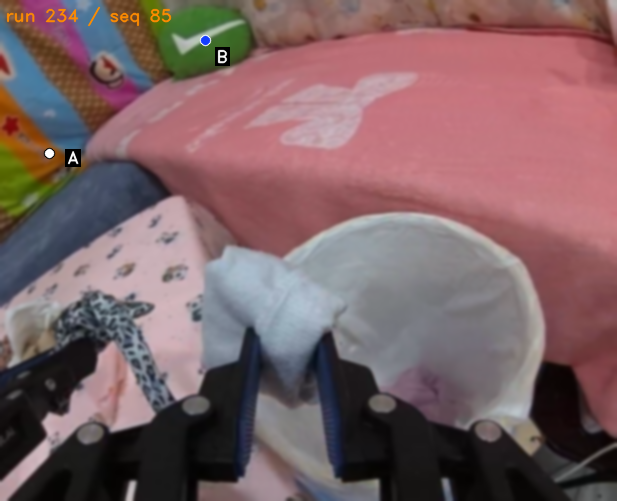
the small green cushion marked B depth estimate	104.2 cm
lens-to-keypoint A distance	85.3 cm
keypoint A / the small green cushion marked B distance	66.8 cm
